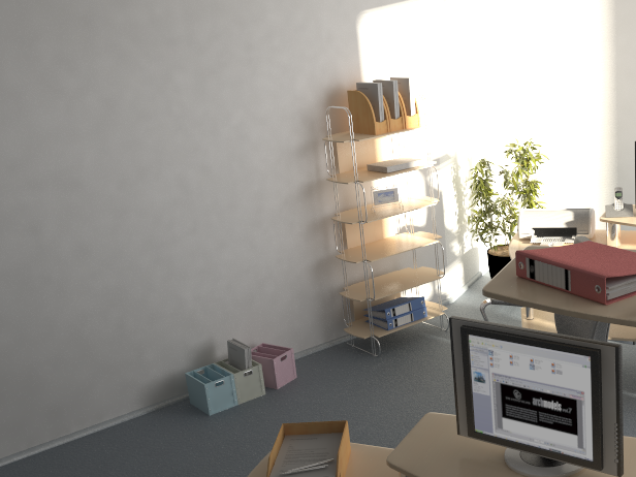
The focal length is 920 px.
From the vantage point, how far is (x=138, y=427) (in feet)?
17.0

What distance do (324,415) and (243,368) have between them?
61cm

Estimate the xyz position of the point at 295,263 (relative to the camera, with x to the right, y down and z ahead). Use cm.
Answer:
(-14, 16, 580)

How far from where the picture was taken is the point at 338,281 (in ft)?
19.7

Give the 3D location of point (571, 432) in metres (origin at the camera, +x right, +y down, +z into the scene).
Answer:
(0.68, 0.52, 2.40)

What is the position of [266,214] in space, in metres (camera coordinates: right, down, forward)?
(-0.31, -0.15, 5.63)

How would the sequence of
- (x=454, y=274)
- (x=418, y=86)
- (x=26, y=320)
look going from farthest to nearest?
(x=454, y=274) > (x=418, y=86) > (x=26, y=320)

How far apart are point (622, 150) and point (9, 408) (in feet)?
14.3

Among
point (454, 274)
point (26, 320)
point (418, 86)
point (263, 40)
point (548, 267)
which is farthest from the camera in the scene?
point (454, 274)

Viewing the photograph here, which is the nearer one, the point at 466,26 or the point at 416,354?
the point at 416,354

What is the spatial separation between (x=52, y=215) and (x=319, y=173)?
167cm

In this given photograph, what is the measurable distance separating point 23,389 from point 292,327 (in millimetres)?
1671

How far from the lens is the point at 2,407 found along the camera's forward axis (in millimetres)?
4928

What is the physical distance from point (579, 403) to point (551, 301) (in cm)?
38

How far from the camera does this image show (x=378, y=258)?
18.5ft

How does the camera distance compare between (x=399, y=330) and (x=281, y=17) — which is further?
(x=399, y=330)

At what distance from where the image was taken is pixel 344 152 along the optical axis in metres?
5.79

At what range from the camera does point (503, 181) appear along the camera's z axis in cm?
698

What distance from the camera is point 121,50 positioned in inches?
196

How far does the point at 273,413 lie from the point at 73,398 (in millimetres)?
1088

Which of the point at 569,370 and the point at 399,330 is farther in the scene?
the point at 399,330

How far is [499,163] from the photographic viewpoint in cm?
696

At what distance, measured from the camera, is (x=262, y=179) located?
18.3 ft
